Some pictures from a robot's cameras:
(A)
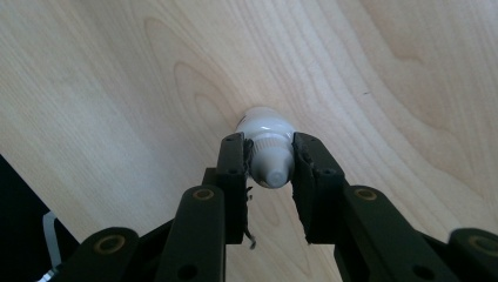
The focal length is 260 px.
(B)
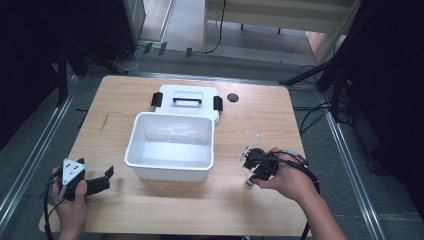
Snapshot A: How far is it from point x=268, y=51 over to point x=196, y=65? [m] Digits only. 0.04
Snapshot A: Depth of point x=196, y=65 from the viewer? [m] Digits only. 0.15
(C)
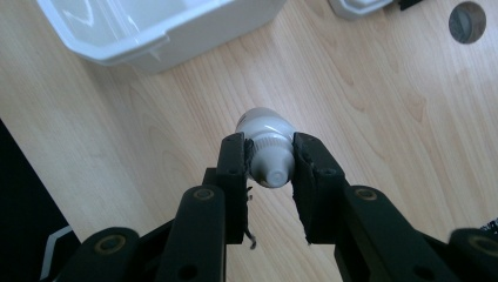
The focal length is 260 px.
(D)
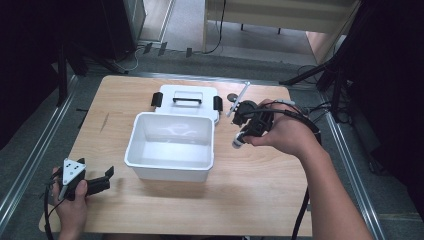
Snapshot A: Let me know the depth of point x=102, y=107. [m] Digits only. 0.16
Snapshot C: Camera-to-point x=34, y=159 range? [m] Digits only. 0.26
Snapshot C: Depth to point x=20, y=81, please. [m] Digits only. 0.25
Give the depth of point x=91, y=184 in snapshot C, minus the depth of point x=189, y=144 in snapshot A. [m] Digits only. 0.11
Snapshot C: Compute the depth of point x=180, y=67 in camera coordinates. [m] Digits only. 0.27
